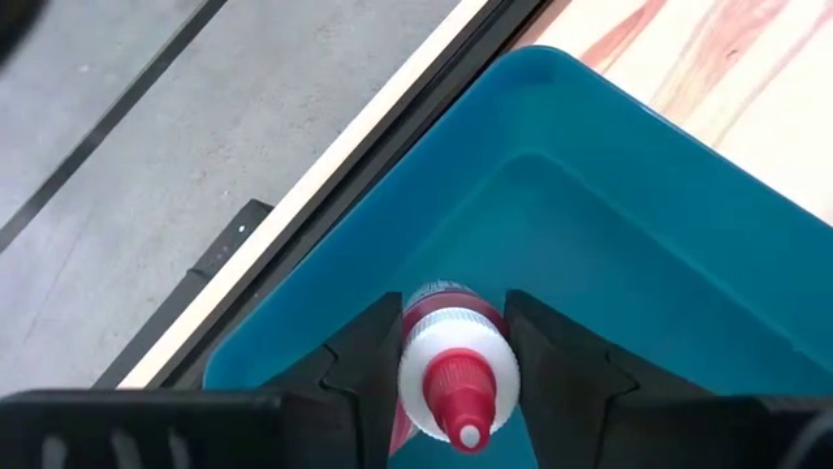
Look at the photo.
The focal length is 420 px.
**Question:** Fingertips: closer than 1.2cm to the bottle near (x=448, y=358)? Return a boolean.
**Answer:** false

